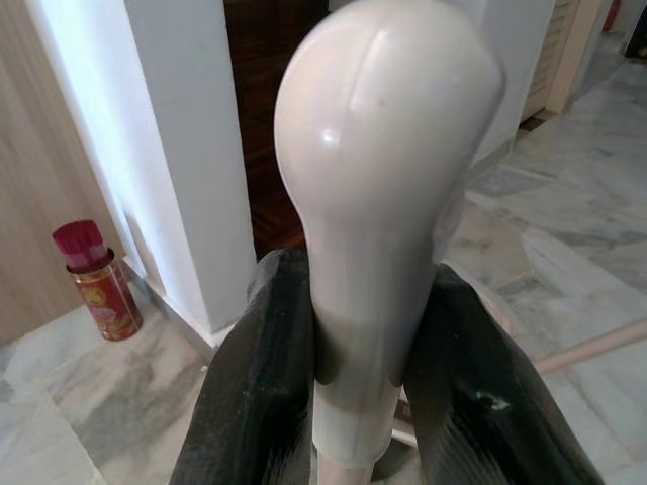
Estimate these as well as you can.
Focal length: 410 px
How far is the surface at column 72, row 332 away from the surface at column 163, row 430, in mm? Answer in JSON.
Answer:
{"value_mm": 415}
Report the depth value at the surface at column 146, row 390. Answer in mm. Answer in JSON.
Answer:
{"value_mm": 948}
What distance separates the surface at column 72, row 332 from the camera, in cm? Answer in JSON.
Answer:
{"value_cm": 108.1}
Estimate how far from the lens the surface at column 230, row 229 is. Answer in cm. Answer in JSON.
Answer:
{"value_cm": 84.3}
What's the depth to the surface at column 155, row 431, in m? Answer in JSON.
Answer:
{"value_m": 0.872}
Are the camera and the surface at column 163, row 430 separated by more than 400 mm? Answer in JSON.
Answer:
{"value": true}
